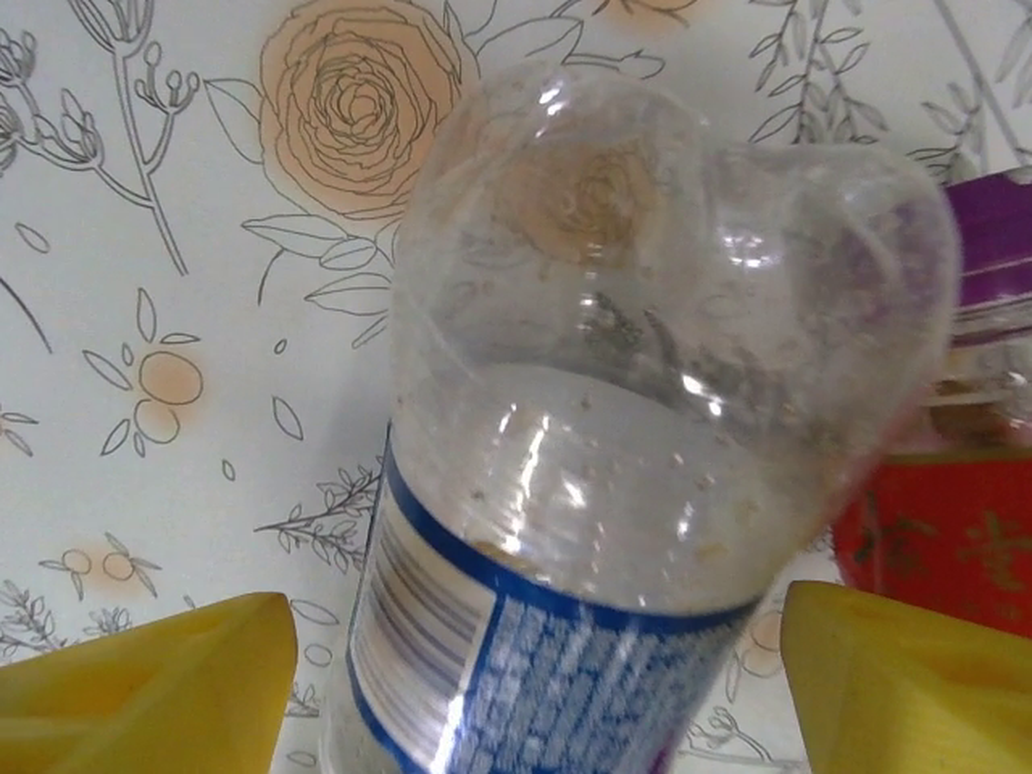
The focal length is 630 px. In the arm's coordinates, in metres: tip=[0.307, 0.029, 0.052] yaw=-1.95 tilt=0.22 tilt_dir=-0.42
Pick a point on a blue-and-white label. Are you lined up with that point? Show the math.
Blue-and-white label: at (489, 673)
Where the gripper would land: (533, 617)
Gap right in the image ≈ -0.006 m
Gap up in the image ≈ 0.005 m (as if seen from straight overhead; perspective puts the point's pixel below the landing spot)
Image right, in the arm's axes = (cos(yaw), sin(yaw)) = (cos(-1.95), sin(-1.95)) = (-0.370, -0.929)
Image up, in the arm's axes = (-sin(yaw), cos(yaw)) = (0.929, -0.370)
Move = gap right × image right + gap up × image up = -0.006 × (-0.370, -0.929) + 0.005 × (0.929, -0.370) = (0.007, 0.004) m
Target = tip + move = (0.307, 0.029) + (0.007, 0.004) = (0.314, 0.033) m
Length of the move = √(0.007² + 0.004²) = 0.008 m
Lined up (within 0.02 m)? 0.008 < 0.02, so yes
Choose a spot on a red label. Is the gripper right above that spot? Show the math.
Red label: at (937, 532)
Where the gripper would land: (533, 617)
Gap right in the image ≈ 0.057 m
Gap up in the image ≈ 0.013 m
Image right, in the arm's axes = (cos(yaw), sin(yaw)) = (cos(-1.95), sin(-1.95)) = (-0.370, -0.929)
Image up, in the arm's axes = (-sin(yaw), cos(yaw)) = (0.929, -0.370)
Move = gap right × image right + gap up × image up = 0.057 × (-0.370, -0.929) + 0.013 × (0.929, -0.370) = (-0.009, -0.058) m
Target = tip + move = (0.307, 0.029) + (-0.009, -0.058) = (0.298, -0.029) m
Length of the move = √((-0.009)² + (-0.058)²) = 0.059 m
Lined up (within 0.02 m)? 0.059 ≥ 0.02, so no
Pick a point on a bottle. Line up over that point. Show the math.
Bottle: at (665, 334)
Where the gripper would land: (533, 617)
Gap right in the image ≈ 0.025 m
Gap up in the image ≈ 0.038 m
Image right, in the arm's axes = (cos(yaw), sin(yaw)) = (cos(-1.95), sin(-1.95)) = (-0.370, -0.929)
Image up, in the arm's axes = (-sin(yaw), cos(yaw)) = (0.929, -0.370)
Move = gap right × image right + gap up × image up = 0.025 × (-0.370, -0.929) + 0.038 × (0.929, -0.370) = (0.026, -0.037) m
Target = tip + move = (0.307, 0.029) + (0.026, -0.037) = (0.333, -0.008) m
Length of the move = √(0.026² + (-0.037)²) = 0.045 m
Lined up already (within 0.02 m)? 0.045 ≥ 0.02, so no
